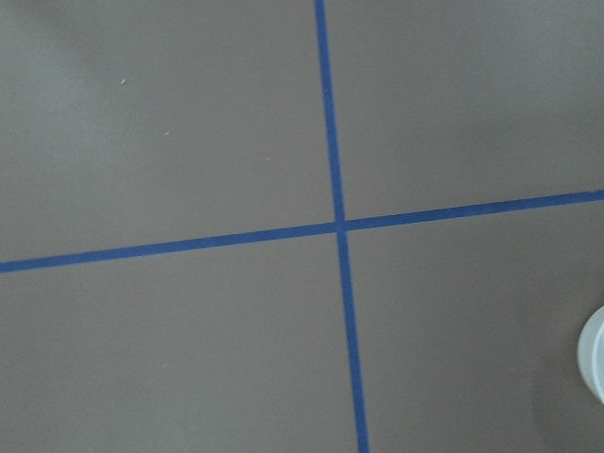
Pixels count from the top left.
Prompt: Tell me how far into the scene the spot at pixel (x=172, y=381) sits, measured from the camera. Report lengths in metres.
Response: Roughly 0.412 metres.

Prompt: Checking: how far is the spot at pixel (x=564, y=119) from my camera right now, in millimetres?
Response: Looks like 418 millimetres.

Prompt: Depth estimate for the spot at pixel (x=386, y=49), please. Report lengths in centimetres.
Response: I'd estimate 43.4 centimetres.

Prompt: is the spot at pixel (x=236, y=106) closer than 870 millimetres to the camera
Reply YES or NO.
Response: YES

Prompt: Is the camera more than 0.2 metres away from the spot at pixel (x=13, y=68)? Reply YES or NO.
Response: YES

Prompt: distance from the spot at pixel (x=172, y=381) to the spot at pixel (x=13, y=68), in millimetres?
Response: Roughly 355 millimetres.

